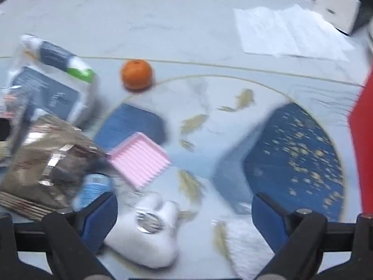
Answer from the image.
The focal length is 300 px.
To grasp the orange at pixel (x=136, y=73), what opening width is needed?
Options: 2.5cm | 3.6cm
3.6cm
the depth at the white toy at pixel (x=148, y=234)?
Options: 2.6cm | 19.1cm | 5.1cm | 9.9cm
19.1cm
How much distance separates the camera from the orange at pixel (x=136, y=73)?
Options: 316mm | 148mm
316mm
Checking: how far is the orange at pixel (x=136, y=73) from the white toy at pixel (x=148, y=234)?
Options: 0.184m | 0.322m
0.184m
